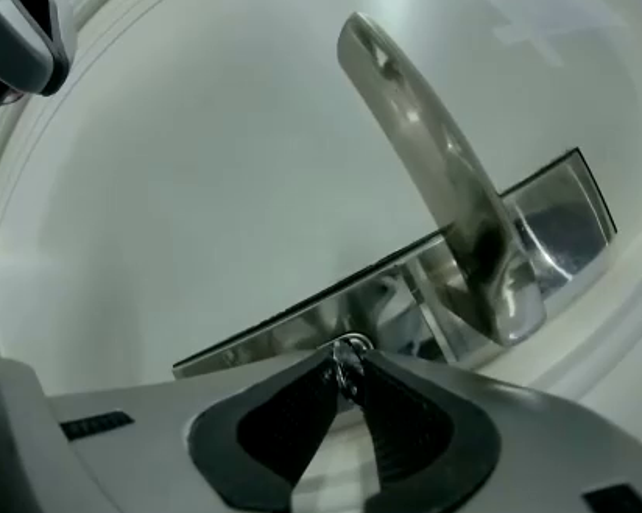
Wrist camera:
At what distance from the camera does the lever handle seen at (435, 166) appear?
Around 0.067 m
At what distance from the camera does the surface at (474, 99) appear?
Around 0.119 m
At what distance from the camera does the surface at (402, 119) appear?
Around 0.069 m
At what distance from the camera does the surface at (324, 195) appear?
Around 0.140 m
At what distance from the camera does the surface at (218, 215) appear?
Around 0.156 m
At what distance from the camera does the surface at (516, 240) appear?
Around 0.056 m
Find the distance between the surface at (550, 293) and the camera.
Around 0.106 m
